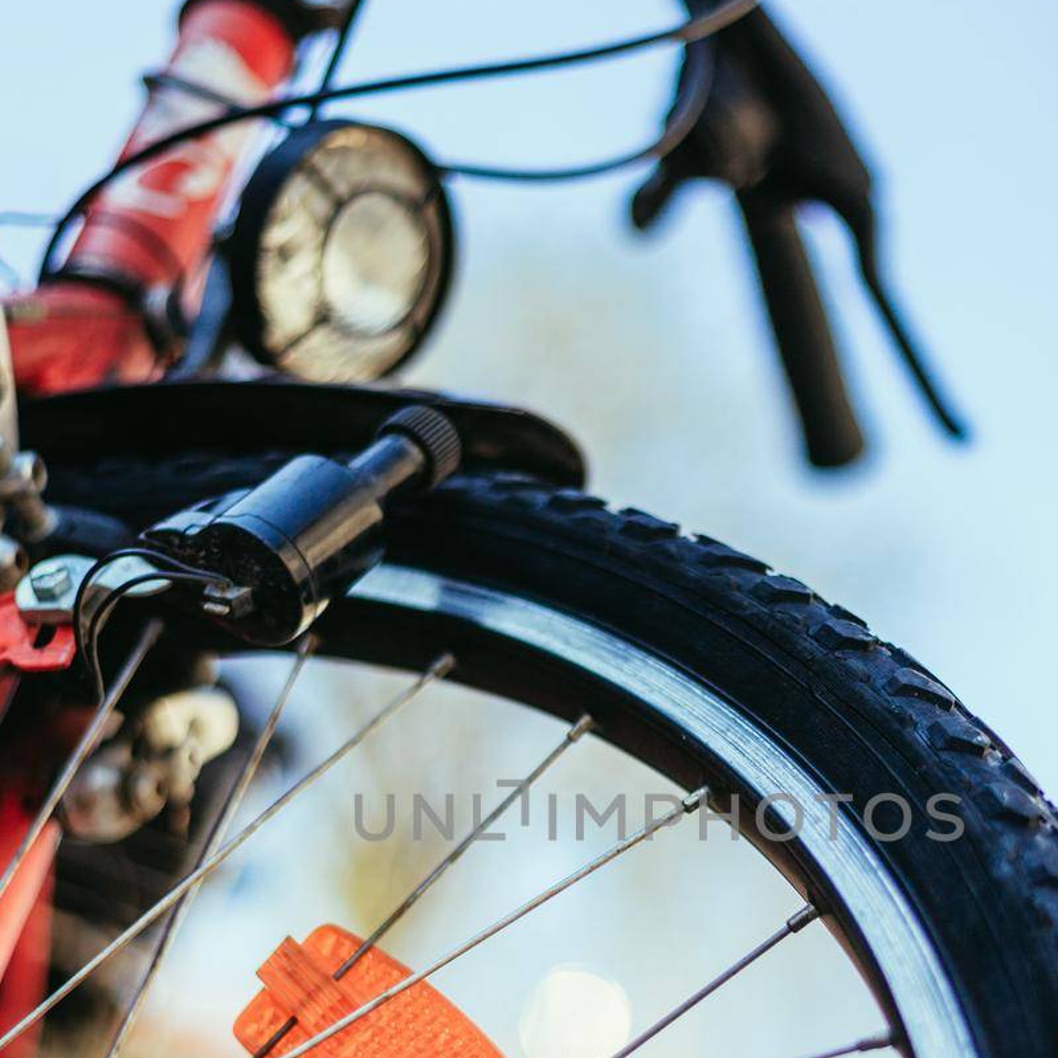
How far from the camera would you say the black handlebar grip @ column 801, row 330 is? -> 28 in.
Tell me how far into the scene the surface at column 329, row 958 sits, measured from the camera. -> 19 in.
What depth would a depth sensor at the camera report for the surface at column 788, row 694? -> 18 in.
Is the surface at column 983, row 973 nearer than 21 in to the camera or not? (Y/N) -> Y.
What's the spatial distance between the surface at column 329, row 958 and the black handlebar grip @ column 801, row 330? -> 13 in.
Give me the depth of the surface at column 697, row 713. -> 18 in.
